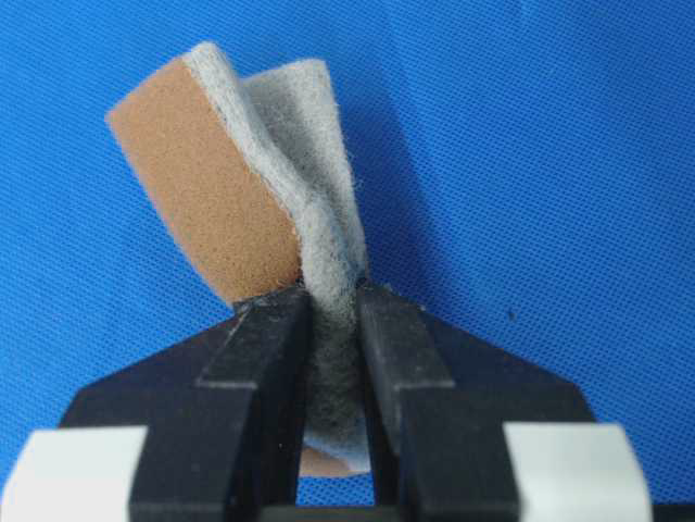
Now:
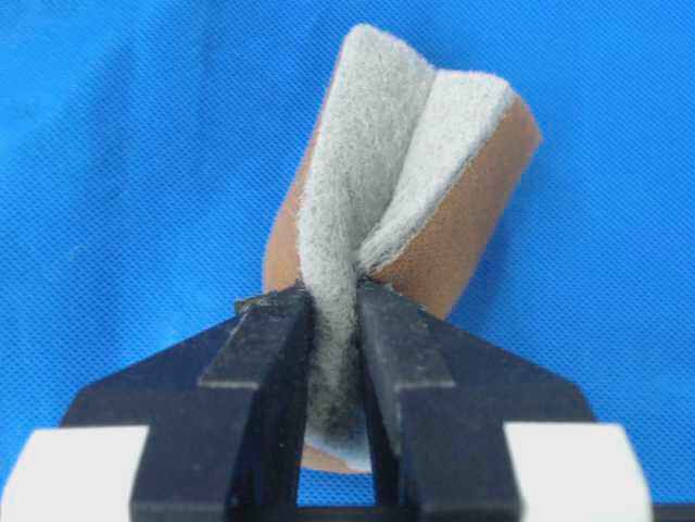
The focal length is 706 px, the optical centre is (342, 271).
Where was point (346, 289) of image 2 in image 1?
moved
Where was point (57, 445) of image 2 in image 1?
on the gripper
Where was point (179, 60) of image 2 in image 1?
out of view
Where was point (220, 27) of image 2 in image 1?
out of view
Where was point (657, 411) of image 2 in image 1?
out of view
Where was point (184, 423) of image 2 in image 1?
on the gripper
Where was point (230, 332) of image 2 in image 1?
on the gripper
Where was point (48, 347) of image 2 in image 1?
out of view
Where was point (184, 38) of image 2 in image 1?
out of view
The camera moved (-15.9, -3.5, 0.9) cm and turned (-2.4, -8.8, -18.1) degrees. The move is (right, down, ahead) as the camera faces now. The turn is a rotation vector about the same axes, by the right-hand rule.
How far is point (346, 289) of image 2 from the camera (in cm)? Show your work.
Match in image 1: it moved, so can't triangulate
Estimated depth ≈ 15.2 cm
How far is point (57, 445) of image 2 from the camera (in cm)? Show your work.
Match in image 1: it moves with the camera, so can't triangulate
Estimated depth ≈ 7.2 cm
